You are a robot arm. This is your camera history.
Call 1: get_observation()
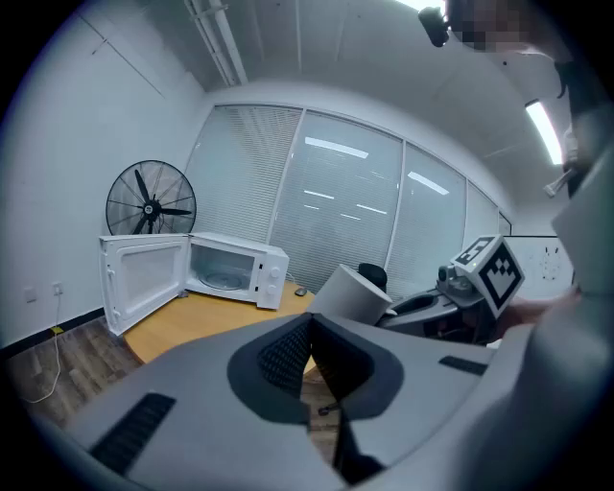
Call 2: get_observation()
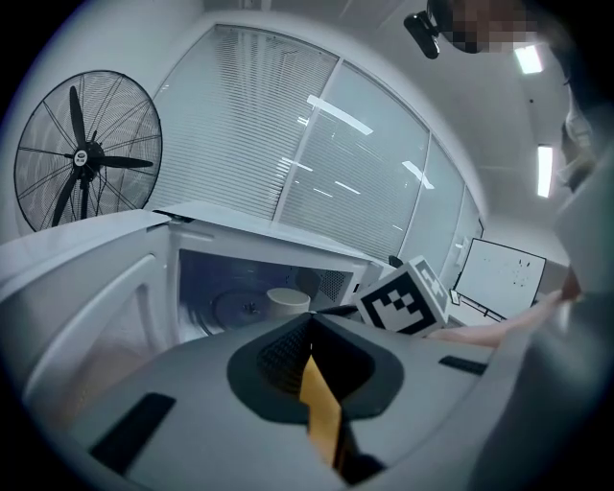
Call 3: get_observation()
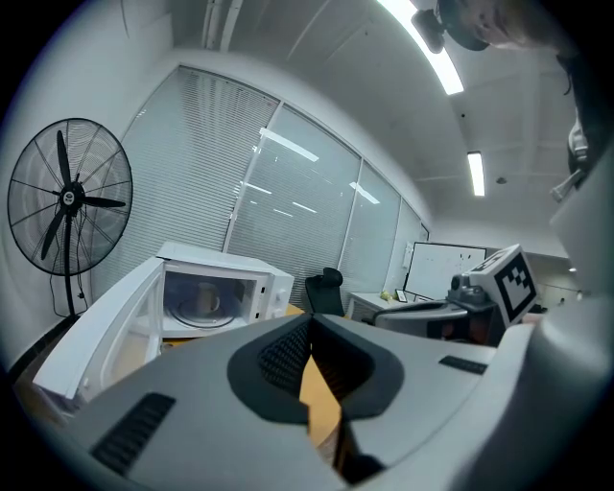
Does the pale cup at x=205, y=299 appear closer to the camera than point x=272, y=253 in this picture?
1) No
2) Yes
2
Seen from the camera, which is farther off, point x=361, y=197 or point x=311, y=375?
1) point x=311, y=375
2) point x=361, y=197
2
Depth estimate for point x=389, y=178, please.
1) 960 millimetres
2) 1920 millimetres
2
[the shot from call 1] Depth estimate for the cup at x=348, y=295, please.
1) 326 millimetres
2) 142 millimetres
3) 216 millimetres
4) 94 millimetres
2
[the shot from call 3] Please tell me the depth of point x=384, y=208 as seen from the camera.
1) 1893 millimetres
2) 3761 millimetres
1
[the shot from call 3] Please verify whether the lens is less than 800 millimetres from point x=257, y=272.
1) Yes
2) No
1
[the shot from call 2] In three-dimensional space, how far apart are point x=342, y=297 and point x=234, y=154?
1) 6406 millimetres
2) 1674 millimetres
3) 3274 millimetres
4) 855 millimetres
4
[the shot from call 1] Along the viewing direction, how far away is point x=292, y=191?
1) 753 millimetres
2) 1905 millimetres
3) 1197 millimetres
3
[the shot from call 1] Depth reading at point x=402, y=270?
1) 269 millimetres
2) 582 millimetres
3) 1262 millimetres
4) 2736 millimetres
3
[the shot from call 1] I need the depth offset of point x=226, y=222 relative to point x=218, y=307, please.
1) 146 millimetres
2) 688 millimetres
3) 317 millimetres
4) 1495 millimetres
2
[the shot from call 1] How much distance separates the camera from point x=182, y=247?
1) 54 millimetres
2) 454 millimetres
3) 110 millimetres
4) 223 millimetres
2
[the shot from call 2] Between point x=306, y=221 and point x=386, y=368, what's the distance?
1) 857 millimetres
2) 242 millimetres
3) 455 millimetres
1
